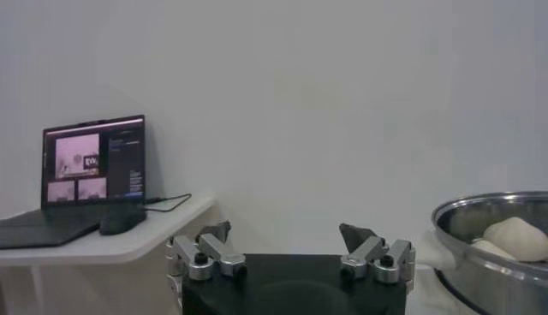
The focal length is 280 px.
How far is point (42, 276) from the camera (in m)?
0.944
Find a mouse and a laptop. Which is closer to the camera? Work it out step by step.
Mouse: pixel (118, 221), depth ≈ 56.9 cm
Laptop: pixel (94, 150), depth ≈ 81.9 cm
Compare the depths: 56.9 < 81.9
Closer: mouse
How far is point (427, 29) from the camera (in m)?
0.655
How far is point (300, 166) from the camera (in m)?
0.743
